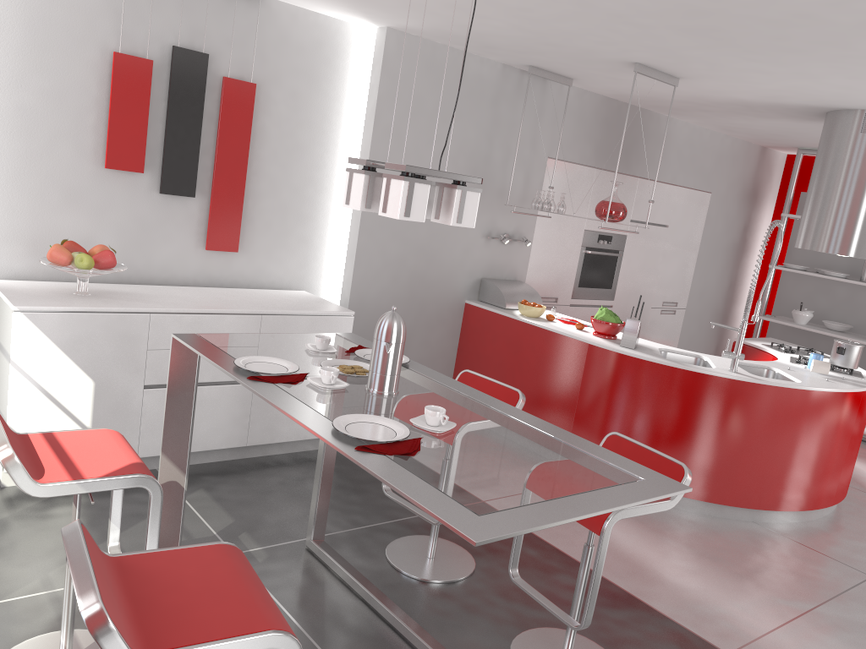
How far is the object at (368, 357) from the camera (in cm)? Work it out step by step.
Edge pixels: (353, 353), (409, 358)
True size ≈ 21.6 cm
Size in the image = √((409 − 353)² + (358 − 353)²) = 56 px
Focal length ≈ 750 px
Distance from the camera = focal length × true size ÷ size in the image = 750 × 21.6 ÷ 56 = 289.3 cm
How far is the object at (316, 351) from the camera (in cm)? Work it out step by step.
Edge pixels: (306, 349), (336, 349)
True size ≈ 11.6 cm
Size in the image = 336 − 306 = 30 px
Distance from the camera = focal length × true size ÷ size in the image = 750 × 11.6 ÷ 30 = 290.0 cm
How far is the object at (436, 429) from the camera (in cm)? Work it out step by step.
Edge pixels: (410, 419), (452, 429)
True size ≈ 12.8 cm
Size in the image = √((452 − 410)² + (429 − 419)²) = 43 px
Distance from the camera = focal length × true size ÷ size in the image = 750 × 12.8 ÷ 43 = 223.3 cm
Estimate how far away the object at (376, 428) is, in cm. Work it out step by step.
Edge pixels: (332, 421), (409, 433)
True size ≈ 21.3 cm
Size in the image = √((409 − 332)² + (433 − 421)²) = 78 px
Distance from the camera = focal length × true size ÷ size in the image = 750 × 21.3 ÷ 78 = 204.8 cm
